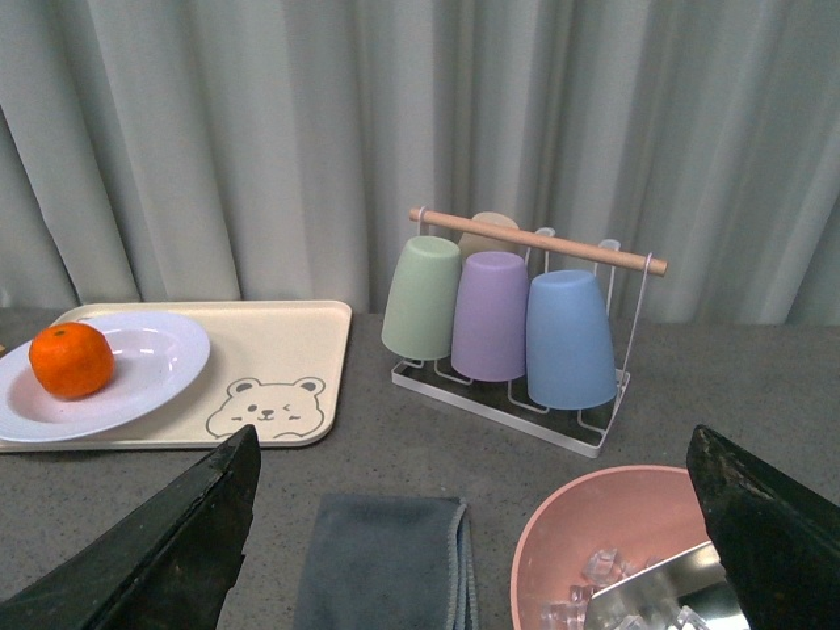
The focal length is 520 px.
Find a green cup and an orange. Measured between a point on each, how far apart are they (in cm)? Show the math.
Green cup: at (427, 274), depth ≈ 48.5 cm
Orange: at (71, 357), depth ≈ 52.5 cm
Gap in the image plane ≈ 36.9 cm
Depth gap = 52.5 - 48.5 = 4.0 cm
Straight-line distance = √(gap in the image plane² + depth gap²) = √(36.9² + 4.0²) = 37.1 cm
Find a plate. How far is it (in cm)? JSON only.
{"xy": [162, 348], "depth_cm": 63.1}
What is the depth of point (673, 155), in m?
0.638
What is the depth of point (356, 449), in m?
0.494
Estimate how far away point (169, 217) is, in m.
0.643
